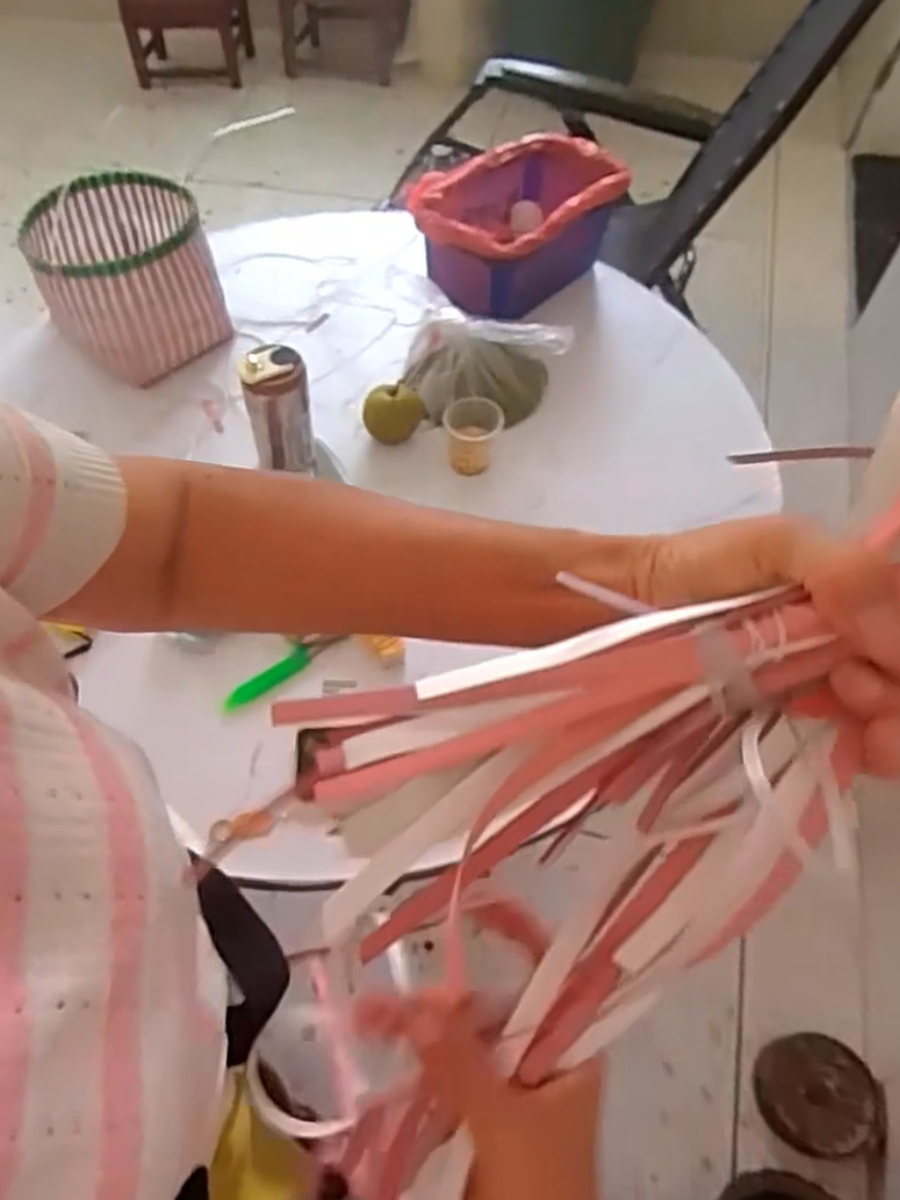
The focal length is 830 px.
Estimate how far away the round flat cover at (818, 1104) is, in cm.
111.6
